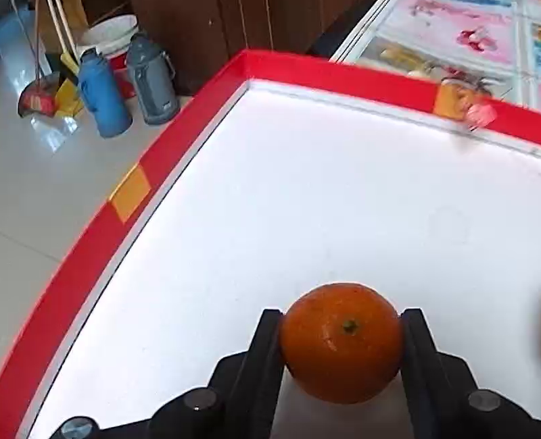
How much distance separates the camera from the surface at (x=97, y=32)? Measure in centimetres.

Depth: 159.4 centimetres.

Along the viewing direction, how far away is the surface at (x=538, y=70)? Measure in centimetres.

It's roughly 28.5 centimetres from the lens.

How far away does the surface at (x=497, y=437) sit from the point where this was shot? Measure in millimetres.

Its depth is about 60 millimetres.

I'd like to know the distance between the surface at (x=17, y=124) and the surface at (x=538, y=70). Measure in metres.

~2.217 metres

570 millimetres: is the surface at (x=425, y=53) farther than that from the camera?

no

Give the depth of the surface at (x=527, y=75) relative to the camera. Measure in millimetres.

Looks like 280 millimetres.

